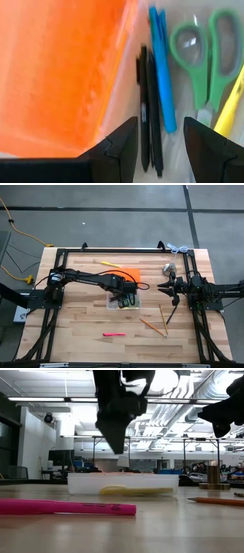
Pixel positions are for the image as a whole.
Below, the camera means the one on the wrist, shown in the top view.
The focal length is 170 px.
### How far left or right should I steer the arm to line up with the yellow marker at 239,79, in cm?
Just about 8.5 centimeters right.

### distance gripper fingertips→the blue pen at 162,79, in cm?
That's about 8.1 centimeters.

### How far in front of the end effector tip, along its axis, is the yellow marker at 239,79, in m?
It's 0.075 meters.

